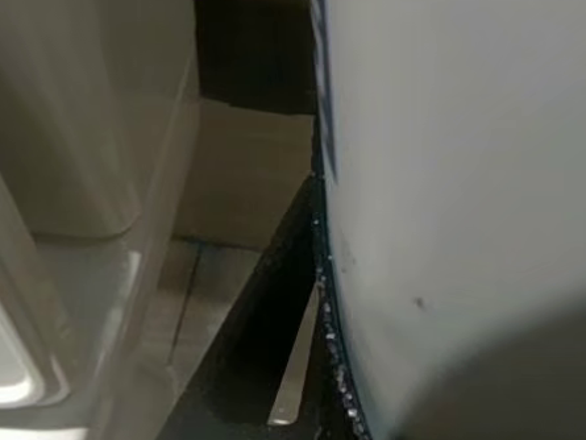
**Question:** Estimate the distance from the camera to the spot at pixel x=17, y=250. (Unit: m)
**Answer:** around 0.311 metres

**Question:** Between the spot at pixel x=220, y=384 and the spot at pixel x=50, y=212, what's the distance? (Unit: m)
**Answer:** around 0.323 metres

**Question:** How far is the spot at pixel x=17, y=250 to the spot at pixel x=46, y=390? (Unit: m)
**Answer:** around 0.075 metres

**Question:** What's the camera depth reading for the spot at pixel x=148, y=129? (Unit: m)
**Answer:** around 0.428 metres

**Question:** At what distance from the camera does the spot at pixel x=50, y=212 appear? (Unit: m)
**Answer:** around 0.396 metres

